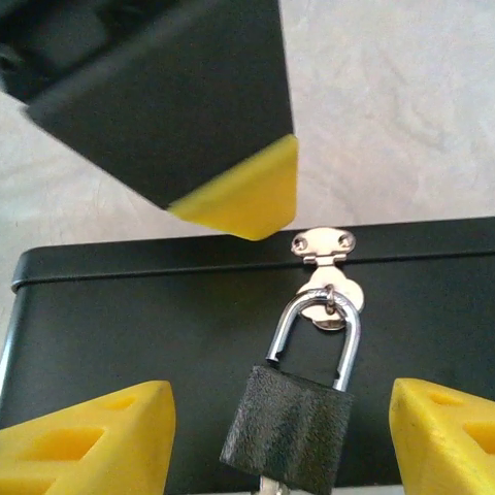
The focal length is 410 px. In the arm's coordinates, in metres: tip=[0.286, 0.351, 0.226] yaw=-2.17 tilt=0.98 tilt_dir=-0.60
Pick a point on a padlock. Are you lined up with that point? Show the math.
Padlock: pixel (287, 432)
Spot straight below the gripper: (281, 414)
Offset right in the picture ≈ 0.001 m
Offset up in the picture ≈ -0.004 m
Picture right, in the arm's axes = (cos(yaw), sin(yaw)) = (cos(-2.17), sin(-2.17)) = (-0.564, -0.826)
Picture up, in the arm's axes = (-sin(yaw), cos(yaw)) = (0.826, -0.564)
Move = offset right × picture right + offset up × picture up = 0.001 × (-0.564, -0.826) + (-0.004) × (0.826, -0.564) = (-0.004, 0.001) m
Target = tip + move = (0.286, 0.351) + (-0.004, 0.001) = (0.282, 0.352) m
Distance to move = √((-0.004)² + 0.001²) = 0.004 m
Lined up (within 0.02 m)? 0.004 < 0.02, so yes
